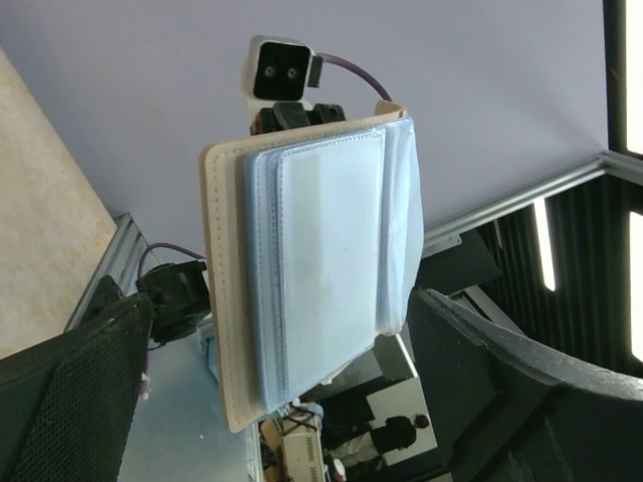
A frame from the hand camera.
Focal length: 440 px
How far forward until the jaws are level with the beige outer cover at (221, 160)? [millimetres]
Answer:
18mm
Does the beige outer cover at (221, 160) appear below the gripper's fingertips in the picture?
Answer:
No
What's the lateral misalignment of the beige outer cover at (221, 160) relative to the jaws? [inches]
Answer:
Left 0.7in
